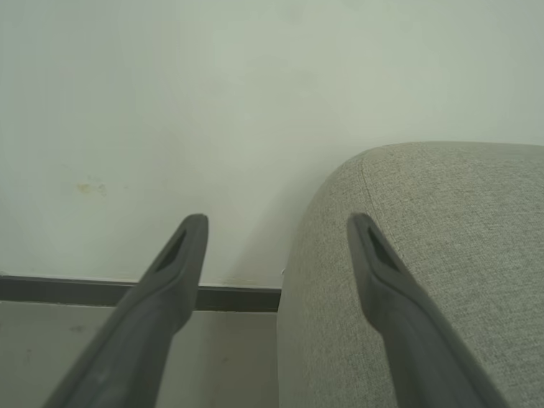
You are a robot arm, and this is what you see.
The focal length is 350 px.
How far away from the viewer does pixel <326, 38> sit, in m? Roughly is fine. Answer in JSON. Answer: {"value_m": 0.31}
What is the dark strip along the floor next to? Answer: The bottom of the wall.
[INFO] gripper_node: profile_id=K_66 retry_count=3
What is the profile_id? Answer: K_66
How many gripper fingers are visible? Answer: Two gripper fingers are visible.
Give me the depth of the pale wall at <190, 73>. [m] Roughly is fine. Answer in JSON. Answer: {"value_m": 0.33}
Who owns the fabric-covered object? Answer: Can't tell from the photo.
